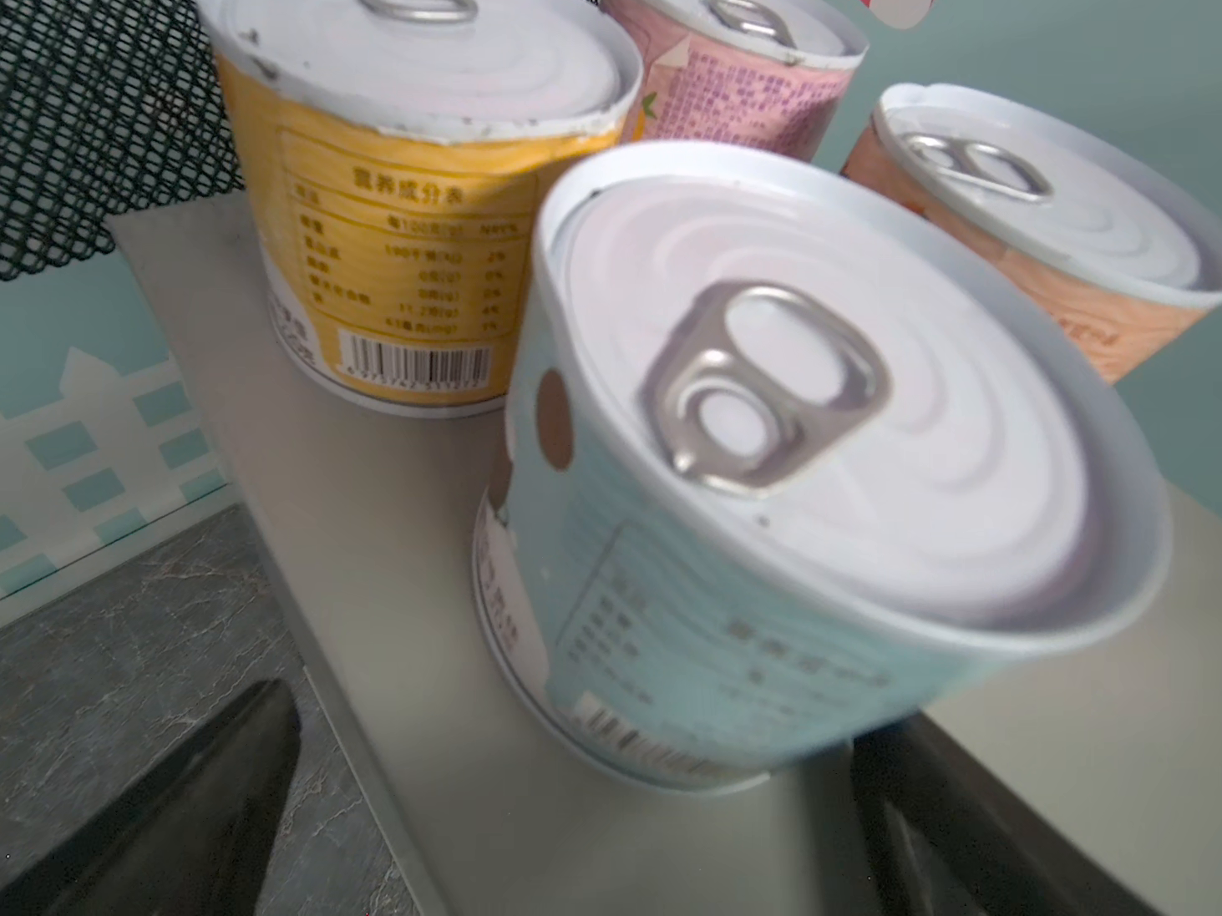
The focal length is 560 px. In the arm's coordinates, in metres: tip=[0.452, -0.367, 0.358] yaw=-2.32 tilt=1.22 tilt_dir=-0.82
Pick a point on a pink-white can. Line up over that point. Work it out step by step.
Pink-white can: pixel (753, 54)
Going straight down, the gripper lands at: (562, 721)
Error right in the image ≈ 0.033 m
Error up in the image ≈ 0.116 m
Image right, in the arm's axes = (cos(yaw), sin(yaw)) = (cos(-2.32), sin(-2.32)) = (-0.681, -0.732)
Image up, in the arm's axes = (-sin(yaw), cos(yaw)) = (0.732, -0.681)
Move = error right × image right + error up × image up = 0.033 × (-0.681, -0.732) + 0.116 × (0.732, -0.681) = (0.062, -0.103) m
Target = tip + move = (0.452, -0.367) + (0.062, -0.103) = (0.514, -0.470) m
Length of the move = √(0.062² + (-0.103)²) = 0.120 m
Already lined up (within 0.02 m)? 0.120 ≥ 0.02, so no
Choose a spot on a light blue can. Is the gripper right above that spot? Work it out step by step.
Light blue can: pixel (960, 559)
Going straight down, the gripper lands at: (562, 721)
Error right in the image ≈ 0.023 m
Error up in the image ≈ -0.003 m
Image right, in the arm's axes = (cos(yaw), sin(yaw)) = (cos(-2.32), sin(-2.32)) = (-0.681, -0.732)
Image up, in the arm's axes = (-sin(yaw), cos(yaw)) = (0.732, -0.681)
Move = error right × image right + error up × image up = 0.023 × (-0.681, -0.732) + (-0.003) × (0.732, -0.681) = (-0.018, -0.015) m
Target = tip + move = (0.452, -0.367) + (-0.018, -0.015) = (0.434, -0.382) m
Length of the move = √((-0.018)² + (-0.015)²) = 0.023 m
Lined up (within 0.02 m)? 0.023 ≥ 0.02, so no
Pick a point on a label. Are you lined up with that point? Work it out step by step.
Label: pixel (392, 225)
Going straight down, the gripper lands at: (562, 721)
Error right in the image ≈ -0.037 m
Error up in the image ≈ 0.053 m
Image right, in the arm's axes = (cos(yaw), sin(yaw)) = (cos(-2.32), sin(-2.32)) = (-0.681, -0.732)
Image up, in the arm's axes = (-sin(yaw), cos(yaw)) = (0.732, -0.681)
Move = error right × image right + error up × image up = -0.037 × (-0.681, -0.732) + 0.053 × (0.732, -0.681) = (0.064, -0.009) m
Target = tip + move = (0.452, -0.367) + (0.064, -0.009) = (0.516, -0.376) m
Length of the move = √(0.064² + (-0.009)²) = 0.065 m
Lined up (within 0.02 m)? 0.065 ≥ 0.02, so no
